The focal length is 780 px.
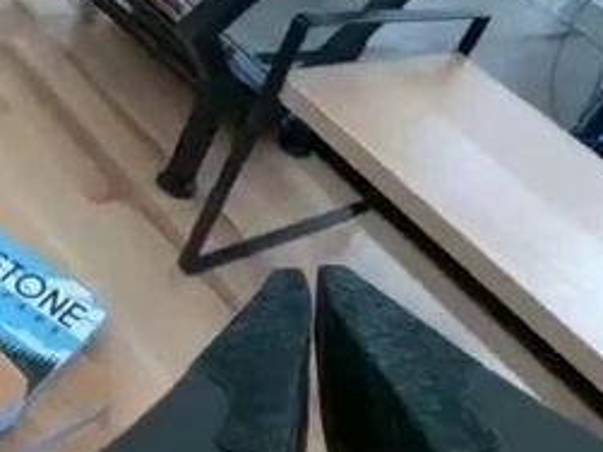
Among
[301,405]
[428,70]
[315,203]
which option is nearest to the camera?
[301,405]

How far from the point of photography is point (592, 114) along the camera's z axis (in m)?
3.159

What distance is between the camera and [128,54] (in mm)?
648

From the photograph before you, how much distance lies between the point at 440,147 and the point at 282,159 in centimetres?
23.1

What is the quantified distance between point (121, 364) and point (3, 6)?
368mm

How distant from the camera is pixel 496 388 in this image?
0.234ft

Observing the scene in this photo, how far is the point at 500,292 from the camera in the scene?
350 mm

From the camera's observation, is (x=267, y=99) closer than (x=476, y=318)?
Yes

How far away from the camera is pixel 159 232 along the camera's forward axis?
1.631 ft

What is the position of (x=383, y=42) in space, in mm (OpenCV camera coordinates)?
(48, -111, 466)

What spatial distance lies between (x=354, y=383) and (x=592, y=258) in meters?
0.339

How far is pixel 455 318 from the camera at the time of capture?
0.568 metres

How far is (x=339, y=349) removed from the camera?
0.086m

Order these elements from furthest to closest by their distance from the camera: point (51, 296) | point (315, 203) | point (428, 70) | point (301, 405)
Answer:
point (315, 203) → point (428, 70) → point (51, 296) → point (301, 405)

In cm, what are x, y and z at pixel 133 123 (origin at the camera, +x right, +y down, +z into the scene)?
(-12.7, -7.7, 57.5)

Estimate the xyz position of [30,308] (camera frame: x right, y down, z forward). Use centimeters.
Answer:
(-13.4, 4.1, 37.8)

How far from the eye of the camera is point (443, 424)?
0.212 feet

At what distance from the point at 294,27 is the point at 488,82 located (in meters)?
0.186

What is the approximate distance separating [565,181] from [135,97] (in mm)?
329

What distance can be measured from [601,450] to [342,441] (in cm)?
3.3

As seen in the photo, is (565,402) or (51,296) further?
(565,402)

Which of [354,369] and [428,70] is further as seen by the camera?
[428,70]

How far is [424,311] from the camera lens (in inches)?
22.03
